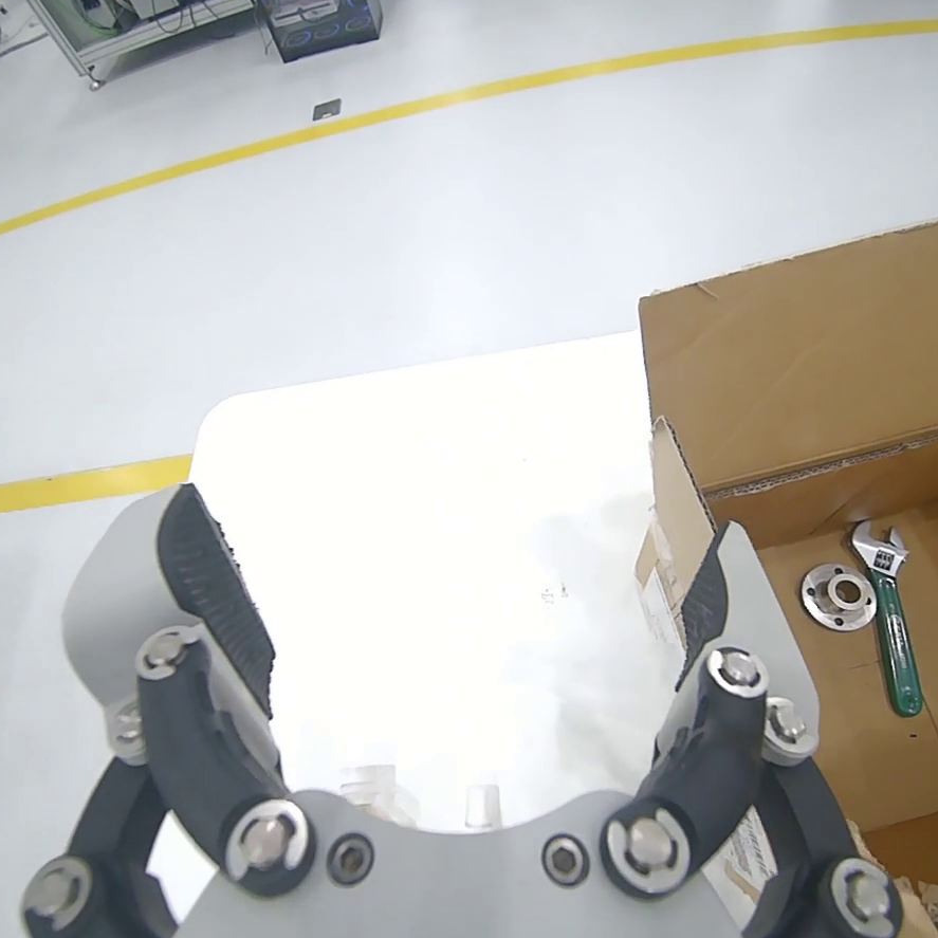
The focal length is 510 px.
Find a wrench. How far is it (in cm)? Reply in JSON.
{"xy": [893, 639], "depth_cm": 38.3}
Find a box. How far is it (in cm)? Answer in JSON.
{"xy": [884, 366], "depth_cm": 27.2}
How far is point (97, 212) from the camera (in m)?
1.933
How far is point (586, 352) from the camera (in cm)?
55.2
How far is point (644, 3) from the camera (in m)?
1.918
